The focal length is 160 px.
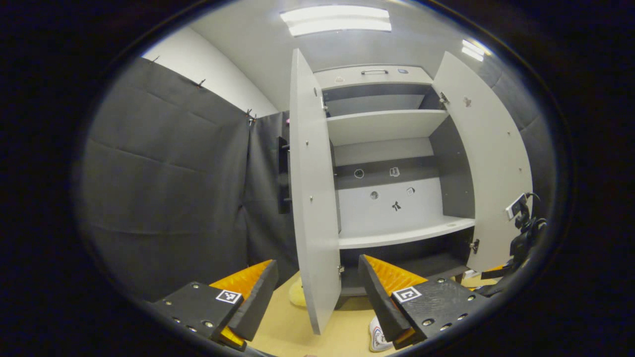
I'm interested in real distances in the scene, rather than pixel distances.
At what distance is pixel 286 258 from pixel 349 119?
1.039 meters

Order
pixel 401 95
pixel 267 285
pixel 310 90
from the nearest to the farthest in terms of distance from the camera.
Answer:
pixel 267 285, pixel 310 90, pixel 401 95

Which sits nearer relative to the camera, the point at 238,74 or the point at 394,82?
the point at 394,82

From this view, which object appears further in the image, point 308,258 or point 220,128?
point 220,128

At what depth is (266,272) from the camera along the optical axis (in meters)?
0.118

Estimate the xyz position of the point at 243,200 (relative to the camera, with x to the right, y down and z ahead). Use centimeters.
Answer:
(-55.2, 16.4, 109.3)

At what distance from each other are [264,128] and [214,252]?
1093mm

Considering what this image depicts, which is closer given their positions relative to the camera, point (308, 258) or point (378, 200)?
point (308, 258)

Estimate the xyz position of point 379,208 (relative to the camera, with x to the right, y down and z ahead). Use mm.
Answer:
(280, 138, 661)

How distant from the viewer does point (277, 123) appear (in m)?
1.143

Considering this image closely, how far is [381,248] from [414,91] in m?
0.812

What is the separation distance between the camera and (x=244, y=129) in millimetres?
1206

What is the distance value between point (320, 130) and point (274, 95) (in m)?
2.509

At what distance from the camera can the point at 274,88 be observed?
2.097 m

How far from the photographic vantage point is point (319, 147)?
0.359 m

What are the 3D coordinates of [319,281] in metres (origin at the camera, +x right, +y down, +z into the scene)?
(0.004, 0.205, 0.232)

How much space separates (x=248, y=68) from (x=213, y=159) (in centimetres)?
185.7

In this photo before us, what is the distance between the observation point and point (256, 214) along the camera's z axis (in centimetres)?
107.4

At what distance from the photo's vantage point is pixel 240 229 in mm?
974

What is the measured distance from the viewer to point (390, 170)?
0.662 metres

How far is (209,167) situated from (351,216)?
90.1 centimetres

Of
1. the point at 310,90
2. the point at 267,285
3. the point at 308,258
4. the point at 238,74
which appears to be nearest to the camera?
the point at 267,285

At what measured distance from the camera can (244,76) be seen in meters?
1.733
